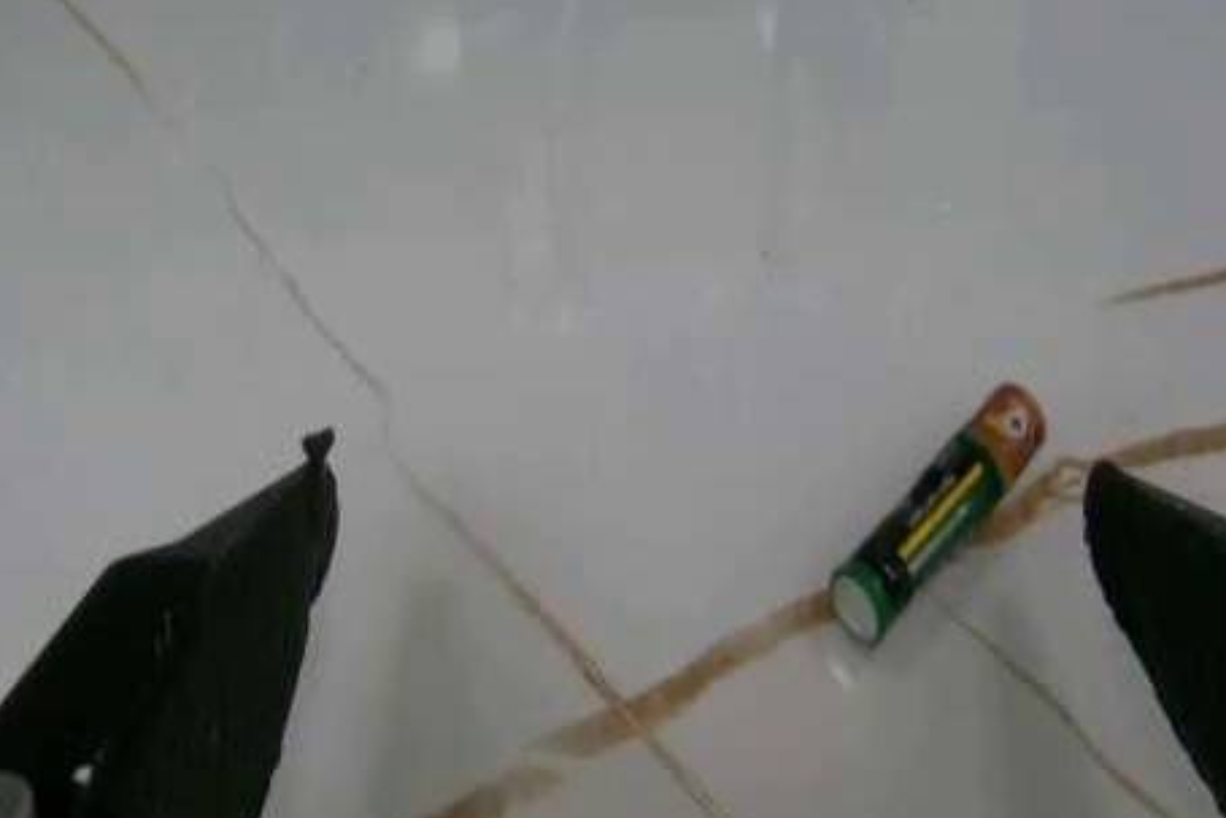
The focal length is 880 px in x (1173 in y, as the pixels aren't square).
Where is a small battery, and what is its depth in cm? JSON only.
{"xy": [984, 460], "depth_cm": 13.0}
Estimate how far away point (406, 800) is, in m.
0.113
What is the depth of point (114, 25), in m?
0.232
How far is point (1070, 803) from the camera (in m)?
0.109
